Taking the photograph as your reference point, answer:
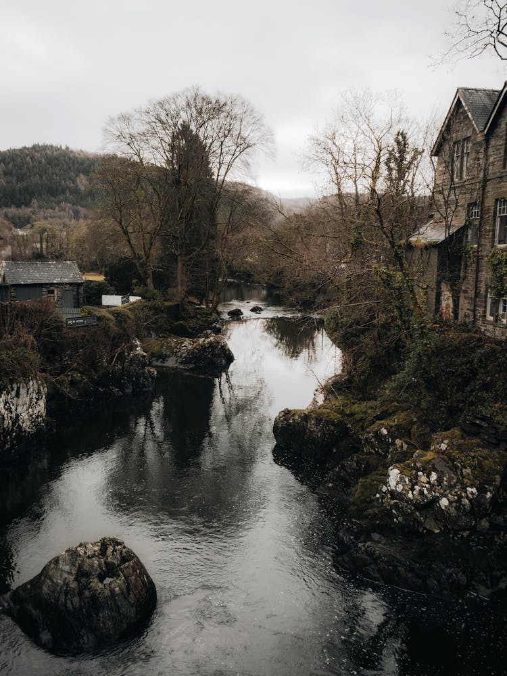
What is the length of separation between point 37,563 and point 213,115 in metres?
34.4

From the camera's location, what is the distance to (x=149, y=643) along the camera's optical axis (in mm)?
11773

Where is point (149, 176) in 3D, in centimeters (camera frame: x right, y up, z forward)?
(-856, 1336, 4138)

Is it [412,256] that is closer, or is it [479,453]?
[479,453]

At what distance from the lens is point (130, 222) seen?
42.3 meters

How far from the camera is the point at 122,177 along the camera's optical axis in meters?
38.2

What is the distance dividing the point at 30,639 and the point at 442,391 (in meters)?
14.8

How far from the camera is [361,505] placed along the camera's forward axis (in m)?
16.1

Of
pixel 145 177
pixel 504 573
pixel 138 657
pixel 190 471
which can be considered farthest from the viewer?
pixel 145 177

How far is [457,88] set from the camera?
23969mm

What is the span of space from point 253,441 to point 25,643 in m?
12.8

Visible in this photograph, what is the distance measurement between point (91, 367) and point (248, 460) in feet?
39.4

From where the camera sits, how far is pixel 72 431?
78.5 ft

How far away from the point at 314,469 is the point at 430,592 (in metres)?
7.48

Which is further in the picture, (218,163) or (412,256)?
(218,163)

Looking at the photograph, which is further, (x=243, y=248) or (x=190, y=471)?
(x=243, y=248)

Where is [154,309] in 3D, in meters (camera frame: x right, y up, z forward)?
(-7.88, 2.29, 39.91)

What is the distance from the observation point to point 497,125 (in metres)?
21.3

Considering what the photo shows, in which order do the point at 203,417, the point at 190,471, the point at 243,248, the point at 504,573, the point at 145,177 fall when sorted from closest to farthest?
1. the point at 504,573
2. the point at 190,471
3. the point at 203,417
4. the point at 145,177
5. the point at 243,248

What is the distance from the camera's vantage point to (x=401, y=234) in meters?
29.9

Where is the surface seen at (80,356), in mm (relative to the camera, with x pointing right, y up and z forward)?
(-9470, -1019, 27500)

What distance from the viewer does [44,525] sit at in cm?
1605

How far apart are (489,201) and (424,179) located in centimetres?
618
